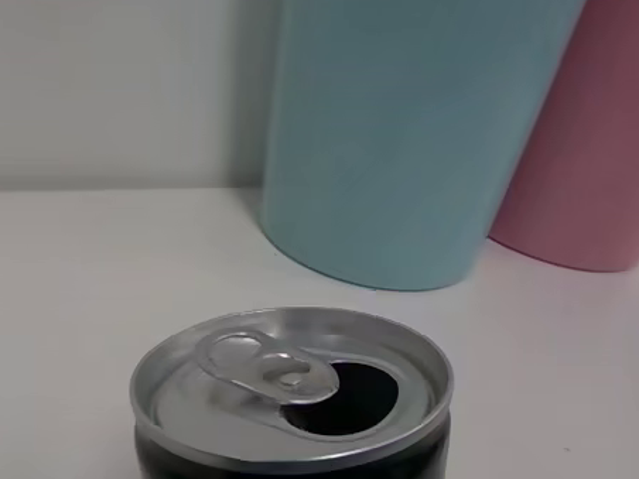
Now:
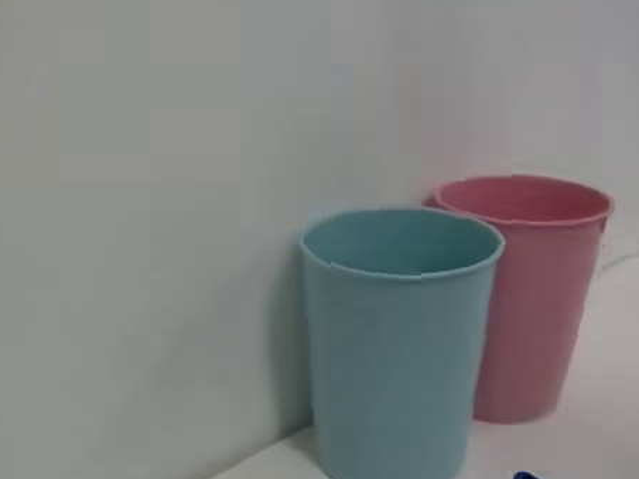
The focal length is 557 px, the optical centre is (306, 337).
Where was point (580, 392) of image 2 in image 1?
out of view
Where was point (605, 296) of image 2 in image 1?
out of view
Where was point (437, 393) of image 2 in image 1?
[465, 75]
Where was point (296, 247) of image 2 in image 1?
out of view
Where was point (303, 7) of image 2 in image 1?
out of view
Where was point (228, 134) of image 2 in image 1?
out of view
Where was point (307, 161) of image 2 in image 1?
out of view
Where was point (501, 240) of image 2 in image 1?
out of view
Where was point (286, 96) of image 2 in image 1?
out of view
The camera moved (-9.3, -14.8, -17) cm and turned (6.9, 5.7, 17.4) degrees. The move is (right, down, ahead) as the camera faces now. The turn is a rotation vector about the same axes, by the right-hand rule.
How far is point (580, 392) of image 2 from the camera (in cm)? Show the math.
In image 1: out of view, so can't triangulate
Depth ~ 64.2 cm
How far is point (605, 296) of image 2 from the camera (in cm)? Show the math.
In image 1: out of view, so can't triangulate
Depth ~ 84.6 cm
